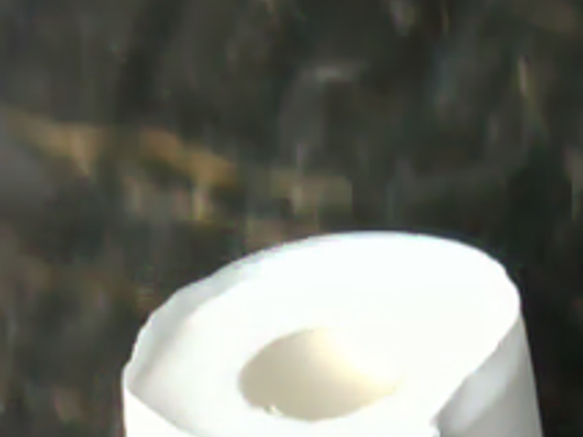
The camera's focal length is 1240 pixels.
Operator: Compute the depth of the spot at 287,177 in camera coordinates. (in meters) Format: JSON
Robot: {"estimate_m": 0.370}
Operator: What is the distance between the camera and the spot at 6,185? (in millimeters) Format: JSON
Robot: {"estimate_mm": 383}
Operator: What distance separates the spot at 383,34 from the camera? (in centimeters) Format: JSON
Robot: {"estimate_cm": 35.5}
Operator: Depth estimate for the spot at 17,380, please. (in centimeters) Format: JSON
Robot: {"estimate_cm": 39.9}
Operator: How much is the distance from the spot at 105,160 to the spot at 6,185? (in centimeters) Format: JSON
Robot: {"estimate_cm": 3.2}
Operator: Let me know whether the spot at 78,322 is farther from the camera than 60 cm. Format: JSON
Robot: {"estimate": false}
